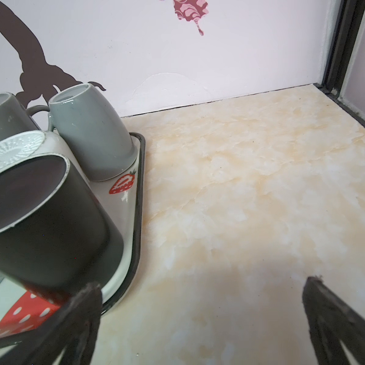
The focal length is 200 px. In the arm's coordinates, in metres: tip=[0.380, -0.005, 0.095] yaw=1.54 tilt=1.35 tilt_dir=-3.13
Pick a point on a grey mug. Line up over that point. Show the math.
Grey mug: at (94, 132)
Spot straight below the gripper: (216, 343)
Gap right in the image ≈ -0.129 m
Gap up in the image ≈ 0.180 m
Image right, in the arm's axes = (cos(yaw), sin(yaw)) = (cos(1.54), sin(1.54)) = (0.031, 1.000)
Image up, in the arm's axes = (-sin(yaw), cos(yaw)) = (-1.000, 0.031)
Move = gap right × image right + gap up × image up = -0.129 × (0.031, 1.000) + 0.180 × (-1.000, 0.031) = (-0.184, -0.123) m
New position = tip + move = (0.380, -0.005) + (-0.184, -0.123) = (0.196, -0.128) m
Distance to move = √((-0.184)² + (-0.123)²) = 0.221 m
Lined up before the move (within 0.02 m)? 0.221 ≥ 0.02, so no
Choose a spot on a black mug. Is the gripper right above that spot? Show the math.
Black mug: at (34, 221)
Spot straight below the gripper: (216, 343)
Gap right in the image ≈ -0.099 m
Gap up in the image ≈ 0.039 m
Image right, in the arm's axes = (cos(yaw), sin(yaw)) = (cos(1.54), sin(1.54)) = (0.031, 1.000)
Image up, in the arm's axes = (-sin(yaw), cos(yaw)) = (-1.000, 0.031)
Move = gap right × image right + gap up × image up = -0.099 × (0.031, 1.000) + 0.039 × (-1.000, 0.031) = (-0.042, -0.098) m
New position = tip + move = (0.380, -0.005) + (-0.042, -0.098) = (0.338, -0.103) m
Distance to move = √((-0.042)² + (-0.098)²) = 0.107 m
Lined up (within 0.02 m)? 0.107 ≥ 0.02, so no
